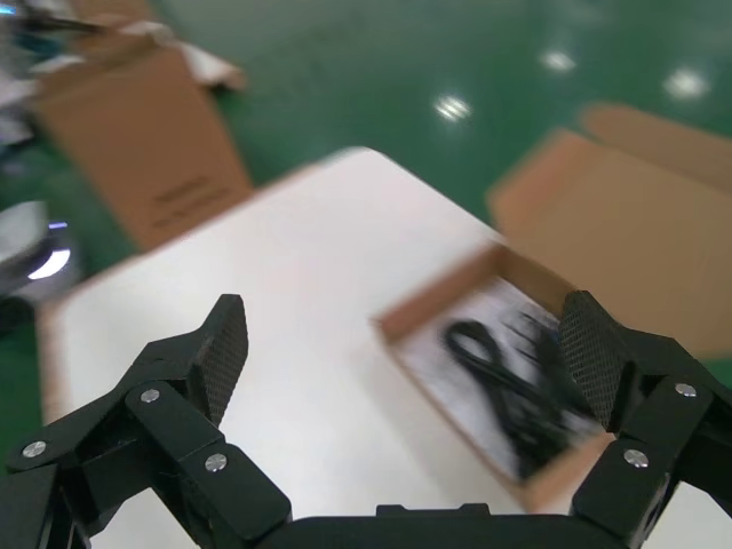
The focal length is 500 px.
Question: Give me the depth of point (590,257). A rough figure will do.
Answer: 49 cm

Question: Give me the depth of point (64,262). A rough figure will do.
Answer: 195 cm

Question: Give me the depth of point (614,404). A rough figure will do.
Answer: 12 cm

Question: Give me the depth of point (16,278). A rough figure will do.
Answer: 188 cm

